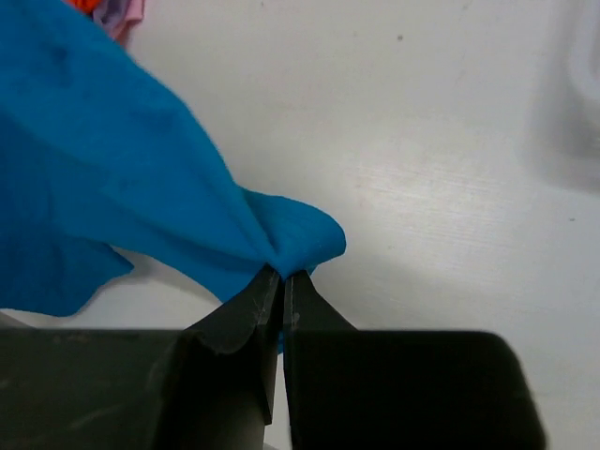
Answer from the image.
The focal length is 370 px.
Based on this photo, what's the distance between the spot at column 447, row 279 and the spot at column 369, row 98, in m?
0.226 meters
Figure out whether the spot at column 582, row 247 or the spot at column 435, row 157 is nearer the camera.
the spot at column 582, row 247
Distance of the spot at column 280, row 275 from the lens, in m?
0.128 meters
Compare the depth of the spot at column 447, row 279 and the spot at column 369, row 98. Which is farther?
the spot at column 369, row 98
Based on this photo, what's the distance between the spot at column 435, row 157 and the spot at column 412, row 143, in m?
0.029 meters
Find the depth of the spot at column 380, row 249. Answer in m.
0.393 meters
